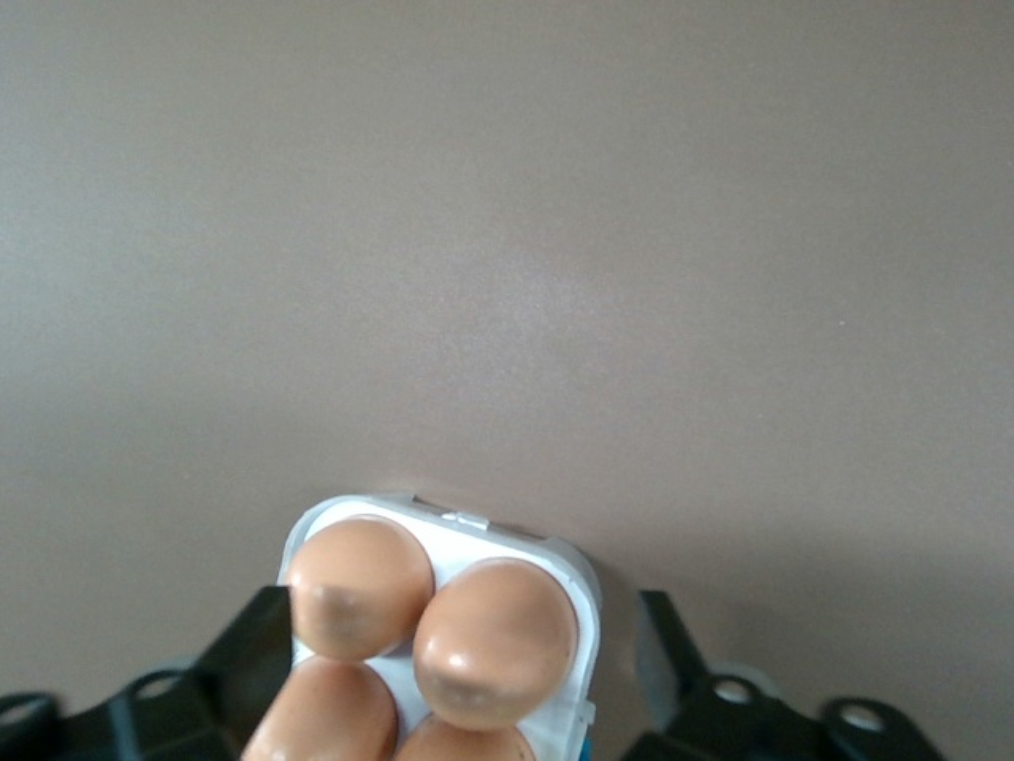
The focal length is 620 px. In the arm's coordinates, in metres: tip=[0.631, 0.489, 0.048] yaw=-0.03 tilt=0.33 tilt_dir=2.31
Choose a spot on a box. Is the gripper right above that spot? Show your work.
Box: pixel (460, 543)
Going straight down, the gripper lands at: (470, 606)
Gap right in the picture ≈ -0.010 m
Gap up in the picture ≈ 0.014 m
Picture right, in the arm's axes = (cos(yaw), sin(yaw)) = (cos(-0.03), sin(-0.03)) = (1.000, -0.030)
Picture up, in the arm's axes = (-sin(yaw), cos(yaw)) = (0.030, 1.000)
Move = gap right × picture right + gap up × picture up = -0.010 × (1.000, -0.030) + 0.014 × (0.030, 1.000) = (-0.010, 0.014) m
Target = tip + move = (0.631, 0.489) + (-0.010, 0.014) = (0.621, 0.503) m
Length of the move = √((-0.010)² + 0.014²) = 0.017 m
Lined up (within 0.02 m)? 0.017 < 0.02, so yes
